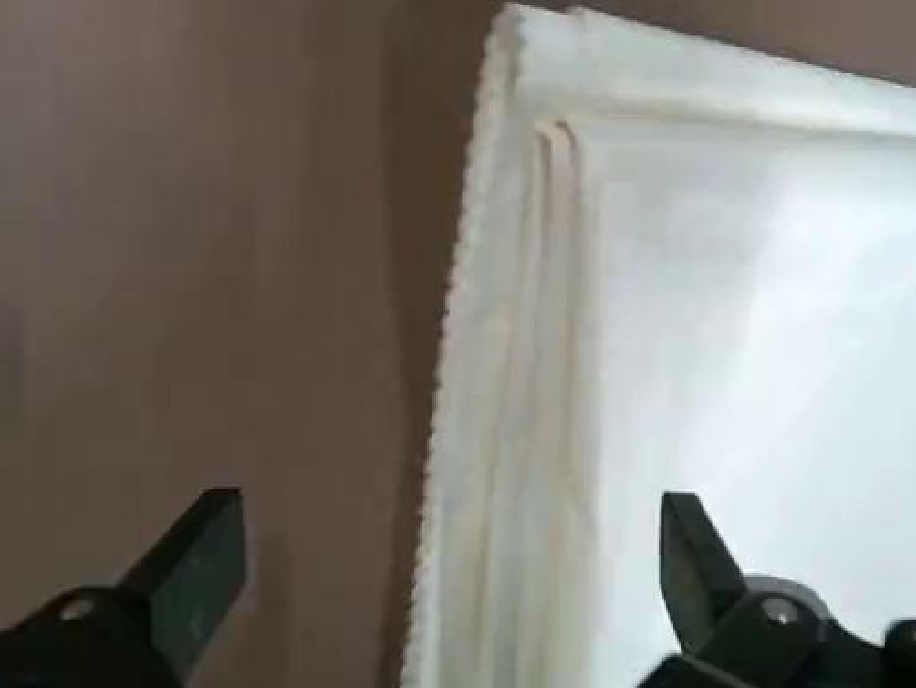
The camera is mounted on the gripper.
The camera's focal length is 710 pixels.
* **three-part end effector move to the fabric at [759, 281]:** right by 9 centimeters, up by 4 centimeters and forward by 7 centimeters
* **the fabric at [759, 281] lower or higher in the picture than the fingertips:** higher
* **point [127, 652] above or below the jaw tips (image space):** below
